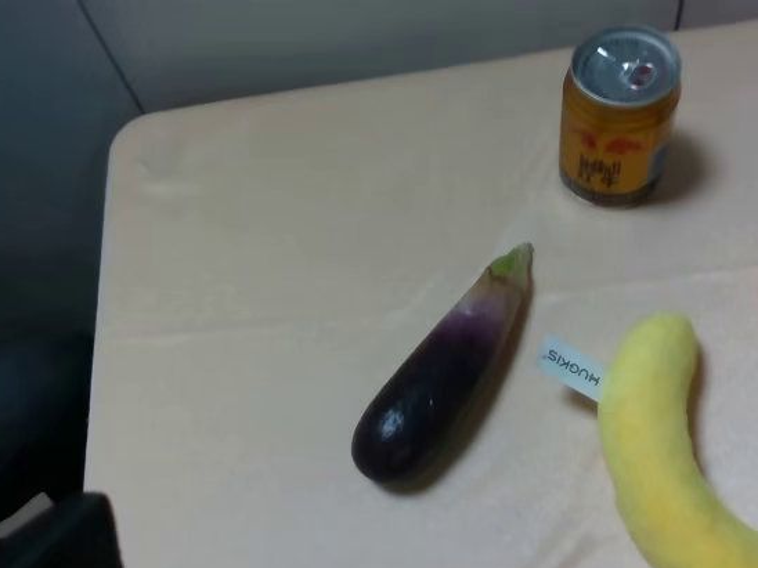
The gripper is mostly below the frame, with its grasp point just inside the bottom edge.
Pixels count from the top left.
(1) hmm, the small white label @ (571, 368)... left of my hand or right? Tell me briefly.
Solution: Right, judging by the image.
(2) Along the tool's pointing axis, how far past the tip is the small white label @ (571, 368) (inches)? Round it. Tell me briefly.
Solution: Looks like 11 in.
